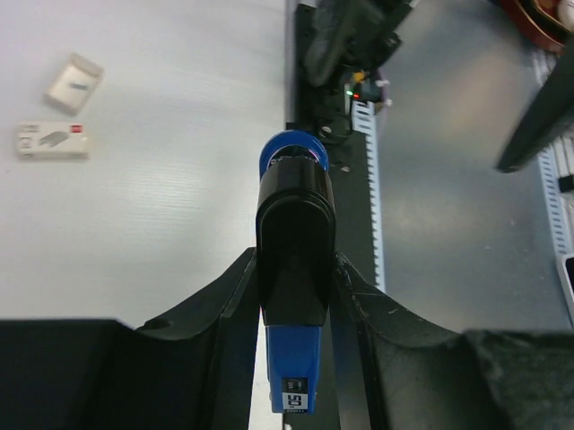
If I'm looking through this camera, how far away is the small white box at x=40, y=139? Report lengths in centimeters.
30.5 centimeters.
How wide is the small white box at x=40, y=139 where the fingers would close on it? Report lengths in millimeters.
32 millimeters.
